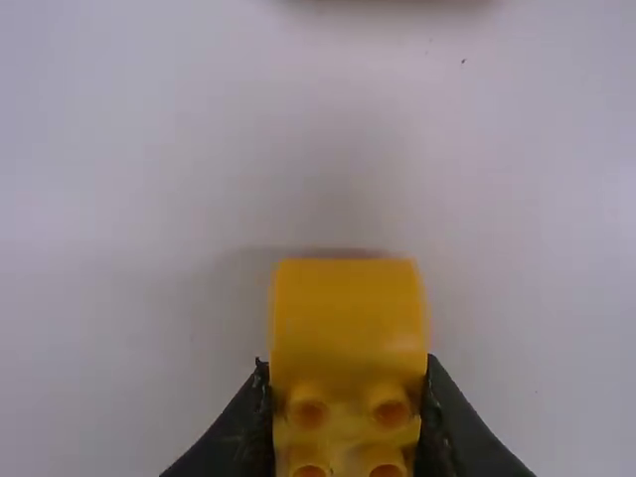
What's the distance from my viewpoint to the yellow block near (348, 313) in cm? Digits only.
7.7
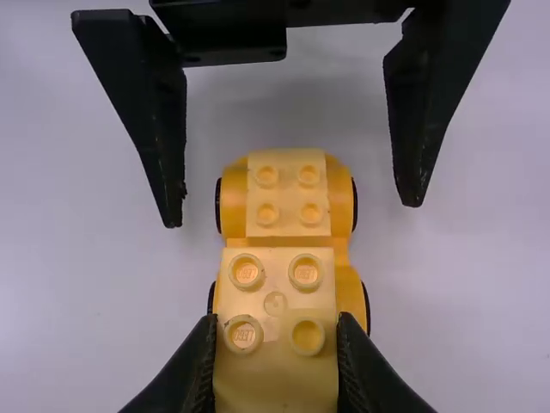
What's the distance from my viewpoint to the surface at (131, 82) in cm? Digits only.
11.0
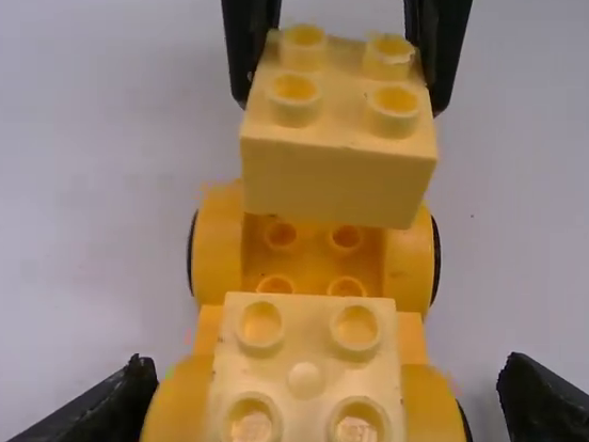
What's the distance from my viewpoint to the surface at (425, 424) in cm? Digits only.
6.6
